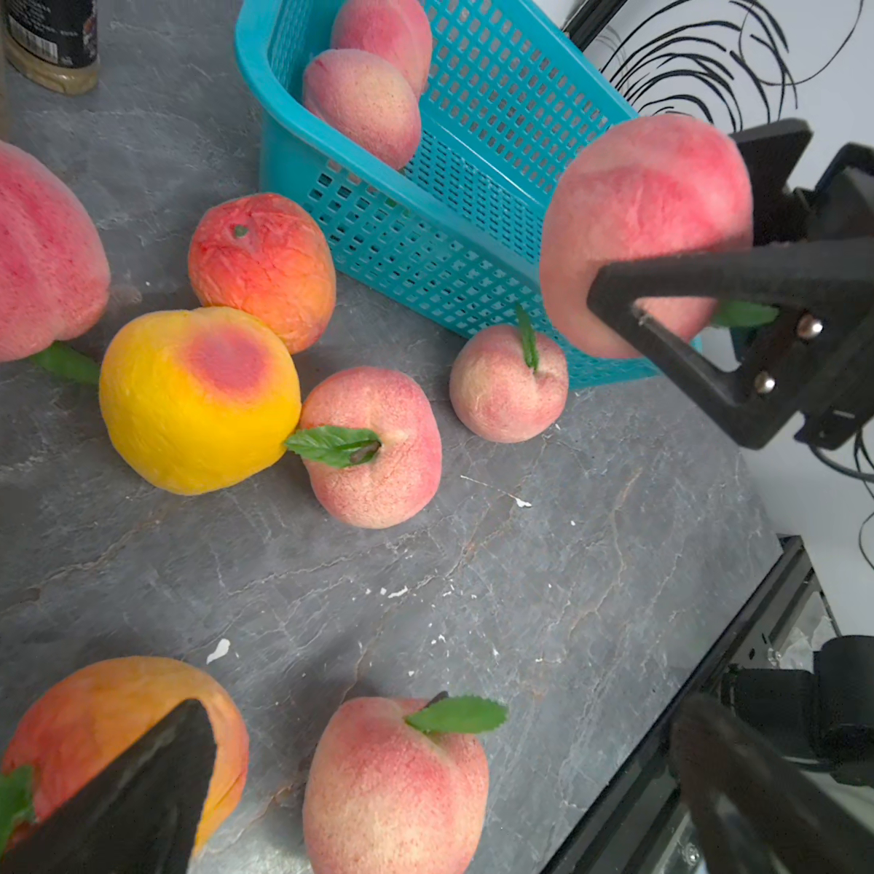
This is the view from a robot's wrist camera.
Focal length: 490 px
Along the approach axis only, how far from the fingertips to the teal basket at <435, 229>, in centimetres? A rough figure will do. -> approx. 22 centimeters
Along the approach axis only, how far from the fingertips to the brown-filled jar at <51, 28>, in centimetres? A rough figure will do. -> approx. 22 centimeters
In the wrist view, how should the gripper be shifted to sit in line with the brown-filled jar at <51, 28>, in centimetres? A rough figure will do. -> left: 18 centimeters, up: 15 centimeters
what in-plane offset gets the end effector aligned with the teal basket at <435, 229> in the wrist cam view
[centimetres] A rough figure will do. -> left: 0 centimeters, up: 6 centimeters
